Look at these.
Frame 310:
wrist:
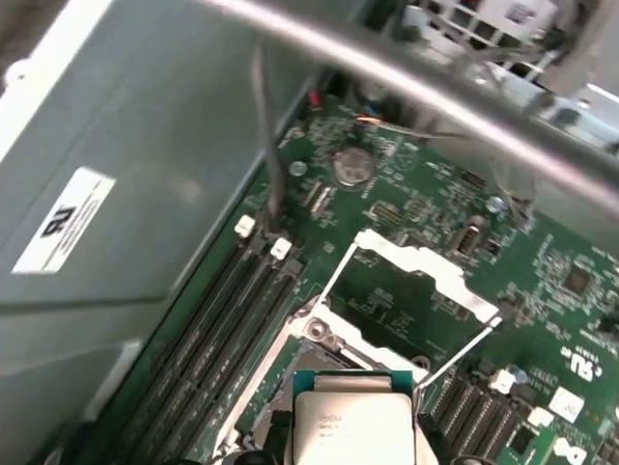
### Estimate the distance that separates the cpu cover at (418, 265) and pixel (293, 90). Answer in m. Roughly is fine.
0.11

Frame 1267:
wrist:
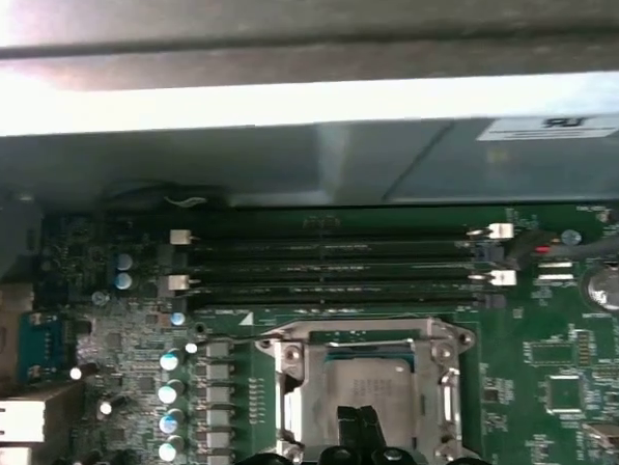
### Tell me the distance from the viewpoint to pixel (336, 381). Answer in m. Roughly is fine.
0.18

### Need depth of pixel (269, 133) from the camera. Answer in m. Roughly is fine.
0.11

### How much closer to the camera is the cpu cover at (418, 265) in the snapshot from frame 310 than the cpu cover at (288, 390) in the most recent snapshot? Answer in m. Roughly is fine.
0.04

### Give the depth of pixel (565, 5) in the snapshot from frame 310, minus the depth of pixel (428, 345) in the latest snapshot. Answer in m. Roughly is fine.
-0.05

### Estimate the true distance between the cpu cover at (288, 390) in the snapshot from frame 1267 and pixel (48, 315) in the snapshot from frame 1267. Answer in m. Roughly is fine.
0.12

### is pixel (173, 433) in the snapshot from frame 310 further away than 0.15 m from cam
Yes.

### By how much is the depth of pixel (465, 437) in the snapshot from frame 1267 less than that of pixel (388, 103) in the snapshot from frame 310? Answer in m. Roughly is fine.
0.04

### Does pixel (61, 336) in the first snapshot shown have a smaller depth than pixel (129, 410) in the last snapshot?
Yes.

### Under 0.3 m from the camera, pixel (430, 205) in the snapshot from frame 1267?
Yes.

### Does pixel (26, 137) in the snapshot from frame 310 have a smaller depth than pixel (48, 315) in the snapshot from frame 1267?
Yes.

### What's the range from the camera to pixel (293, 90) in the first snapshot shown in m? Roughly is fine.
0.20

